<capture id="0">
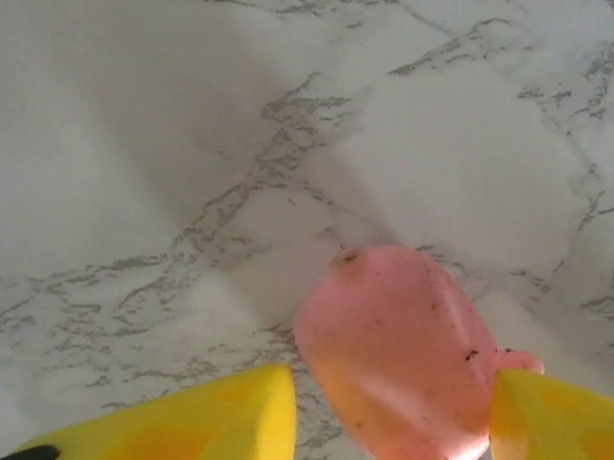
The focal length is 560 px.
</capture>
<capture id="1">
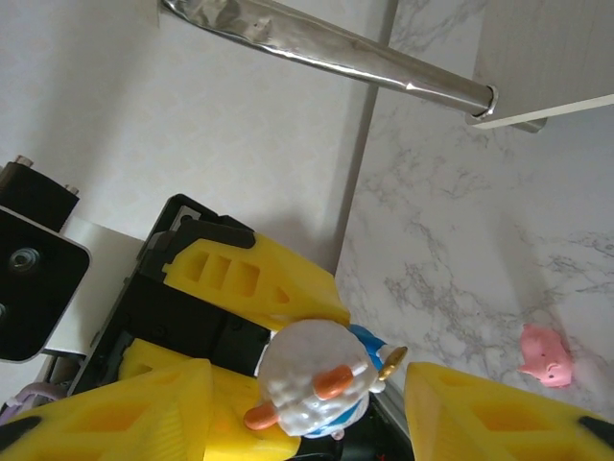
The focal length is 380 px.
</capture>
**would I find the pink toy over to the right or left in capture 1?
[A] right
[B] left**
A

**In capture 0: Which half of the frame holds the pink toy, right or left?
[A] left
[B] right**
B

